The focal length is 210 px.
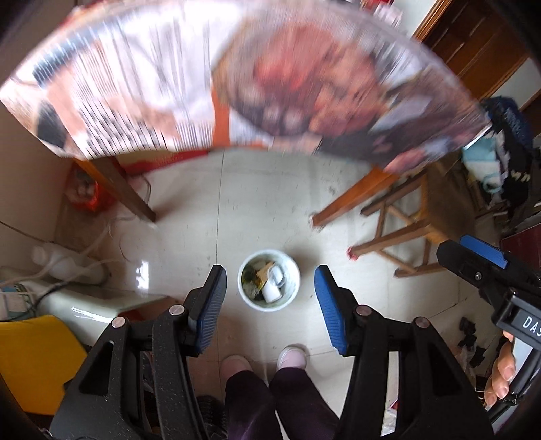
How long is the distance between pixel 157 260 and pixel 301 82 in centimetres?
74.7

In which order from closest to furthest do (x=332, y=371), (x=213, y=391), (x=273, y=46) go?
(x=273, y=46) < (x=213, y=391) < (x=332, y=371)

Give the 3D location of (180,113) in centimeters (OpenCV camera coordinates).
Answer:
(-11.0, -12.7, 21.3)

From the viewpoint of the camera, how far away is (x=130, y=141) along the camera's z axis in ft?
0.797

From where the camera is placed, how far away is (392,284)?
865mm

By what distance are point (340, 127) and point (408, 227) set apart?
45.2 cm

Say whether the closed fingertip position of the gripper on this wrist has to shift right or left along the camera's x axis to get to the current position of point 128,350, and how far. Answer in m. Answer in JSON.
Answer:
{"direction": "left", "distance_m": 0.051}

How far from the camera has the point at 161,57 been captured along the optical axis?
0.132 metres

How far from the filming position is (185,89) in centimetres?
17.9

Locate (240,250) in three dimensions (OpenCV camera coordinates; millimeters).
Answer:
(-115, 123, 770)

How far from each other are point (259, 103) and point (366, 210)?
2.709ft

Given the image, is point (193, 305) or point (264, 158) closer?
point (193, 305)

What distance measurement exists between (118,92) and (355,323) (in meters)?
0.291

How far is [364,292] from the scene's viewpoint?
0.823 meters

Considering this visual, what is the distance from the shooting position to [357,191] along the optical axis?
0.547 m

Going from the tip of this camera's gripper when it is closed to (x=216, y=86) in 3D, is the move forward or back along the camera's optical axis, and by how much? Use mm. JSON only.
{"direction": "forward", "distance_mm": 51}

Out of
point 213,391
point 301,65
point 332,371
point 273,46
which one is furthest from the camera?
point 332,371

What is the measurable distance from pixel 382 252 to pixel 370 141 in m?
0.596

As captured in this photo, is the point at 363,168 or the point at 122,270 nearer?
the point at 122,270

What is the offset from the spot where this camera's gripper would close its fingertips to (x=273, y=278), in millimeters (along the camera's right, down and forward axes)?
(7, 163, 532)

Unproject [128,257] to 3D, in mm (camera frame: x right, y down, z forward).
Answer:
(-556, 153, 662)

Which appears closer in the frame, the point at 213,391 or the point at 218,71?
the point at 218,71

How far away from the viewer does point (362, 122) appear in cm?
23.4

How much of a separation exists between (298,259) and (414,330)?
761mm

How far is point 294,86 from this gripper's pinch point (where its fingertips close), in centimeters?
18.4

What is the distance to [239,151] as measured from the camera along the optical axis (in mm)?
899

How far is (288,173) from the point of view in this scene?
91.7 cm
